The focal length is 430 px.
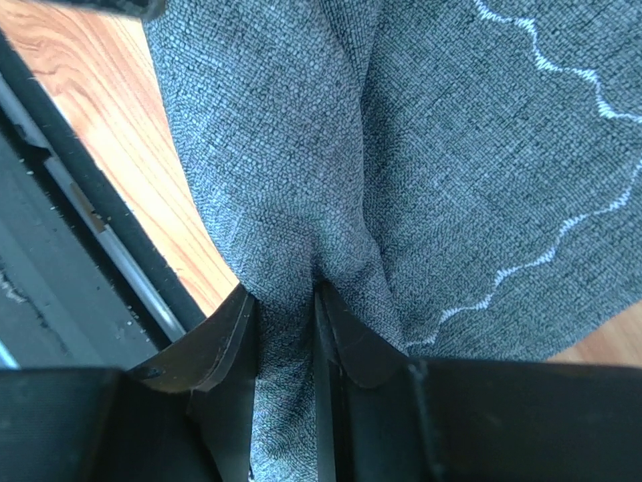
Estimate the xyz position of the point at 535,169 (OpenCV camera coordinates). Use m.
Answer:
(0.057, -0.019, 0.120)

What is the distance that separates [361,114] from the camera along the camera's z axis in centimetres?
12.9

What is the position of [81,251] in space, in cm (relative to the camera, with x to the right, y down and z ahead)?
(-11.9, 0.5, 20.3)

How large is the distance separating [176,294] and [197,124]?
0.428ft

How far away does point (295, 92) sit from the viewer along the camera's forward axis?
10.3cm

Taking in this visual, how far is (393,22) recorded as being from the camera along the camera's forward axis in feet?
0.386

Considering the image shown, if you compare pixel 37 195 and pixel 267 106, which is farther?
pixel 37 195

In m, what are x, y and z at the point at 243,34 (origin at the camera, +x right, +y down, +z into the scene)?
(-0.018, -0.047, 0.097)

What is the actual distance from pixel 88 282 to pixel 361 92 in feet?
0.545

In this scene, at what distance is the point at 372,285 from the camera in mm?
135

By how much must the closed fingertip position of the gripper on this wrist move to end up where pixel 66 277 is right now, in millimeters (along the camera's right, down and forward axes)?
(-119, 2, 63)

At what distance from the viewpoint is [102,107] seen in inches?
6.66

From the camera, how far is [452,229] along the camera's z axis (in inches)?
5.22

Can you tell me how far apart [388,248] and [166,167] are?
0.307ft

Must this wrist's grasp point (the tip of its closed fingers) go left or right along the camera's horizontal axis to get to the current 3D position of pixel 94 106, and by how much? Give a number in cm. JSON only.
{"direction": "left", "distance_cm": 8.0}

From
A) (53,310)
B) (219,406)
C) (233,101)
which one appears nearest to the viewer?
(219,406)

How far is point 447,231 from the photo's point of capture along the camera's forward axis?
133 millimetres

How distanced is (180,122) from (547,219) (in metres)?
0.102

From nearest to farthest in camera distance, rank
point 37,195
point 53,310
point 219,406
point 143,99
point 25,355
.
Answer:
point 219,406, point 143,99, point 37,195, point 53,310, point 25,355

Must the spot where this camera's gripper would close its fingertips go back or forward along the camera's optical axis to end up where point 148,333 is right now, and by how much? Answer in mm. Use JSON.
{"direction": "forward", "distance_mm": 58}

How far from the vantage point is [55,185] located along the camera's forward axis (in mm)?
205

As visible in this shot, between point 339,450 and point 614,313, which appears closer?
point 339,450

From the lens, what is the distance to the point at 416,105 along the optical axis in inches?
4.88

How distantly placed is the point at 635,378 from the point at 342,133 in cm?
8.9

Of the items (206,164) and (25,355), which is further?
(25,355)

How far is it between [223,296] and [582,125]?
137 millimetres

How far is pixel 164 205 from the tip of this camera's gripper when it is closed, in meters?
0.066
